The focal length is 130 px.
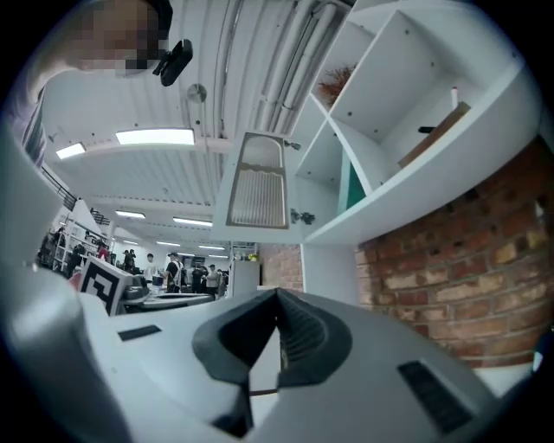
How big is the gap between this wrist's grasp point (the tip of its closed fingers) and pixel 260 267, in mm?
2591

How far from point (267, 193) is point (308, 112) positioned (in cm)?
50.4

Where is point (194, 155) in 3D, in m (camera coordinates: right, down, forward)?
(-1.336, -1.101, 1.758)

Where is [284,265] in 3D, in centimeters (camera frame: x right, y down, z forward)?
(7.9, 46.8, 142.5)

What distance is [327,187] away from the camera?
23.47 inches

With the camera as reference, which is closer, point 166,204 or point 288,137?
point 288,137

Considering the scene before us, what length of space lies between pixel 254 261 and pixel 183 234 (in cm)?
424.7

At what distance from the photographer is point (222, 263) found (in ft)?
19.363

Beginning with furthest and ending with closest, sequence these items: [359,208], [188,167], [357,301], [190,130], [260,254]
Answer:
[260,254] → [188,167] → [190,130] → [357,301] → [359,208]

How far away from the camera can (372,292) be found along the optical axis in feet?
1.386

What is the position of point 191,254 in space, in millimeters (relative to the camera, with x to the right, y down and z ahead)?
(-4143, 1516, 5589)

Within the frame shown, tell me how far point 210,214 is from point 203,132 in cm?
218.2

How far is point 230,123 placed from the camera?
4.584 feet

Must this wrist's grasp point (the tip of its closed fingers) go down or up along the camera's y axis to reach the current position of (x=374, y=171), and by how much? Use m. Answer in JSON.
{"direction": "up", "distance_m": 0.165}

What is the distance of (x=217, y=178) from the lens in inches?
90.94

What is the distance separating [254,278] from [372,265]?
7.395 feet

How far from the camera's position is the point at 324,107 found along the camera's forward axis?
1.145 feet

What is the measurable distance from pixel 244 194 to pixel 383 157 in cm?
47.6

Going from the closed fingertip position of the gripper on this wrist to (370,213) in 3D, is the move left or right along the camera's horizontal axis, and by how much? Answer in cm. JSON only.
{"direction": "right", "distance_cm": 19.9}

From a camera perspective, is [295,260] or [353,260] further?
[295,260]

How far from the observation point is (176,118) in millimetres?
1151

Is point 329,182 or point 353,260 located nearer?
point 353,260

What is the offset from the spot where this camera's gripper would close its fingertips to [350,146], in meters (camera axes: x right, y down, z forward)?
(0.170, -0.226, 0.140)

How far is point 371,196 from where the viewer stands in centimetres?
19.4

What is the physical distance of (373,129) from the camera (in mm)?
332

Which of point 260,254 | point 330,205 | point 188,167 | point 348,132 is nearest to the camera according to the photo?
point 348,132

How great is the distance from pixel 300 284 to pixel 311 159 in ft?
3.047
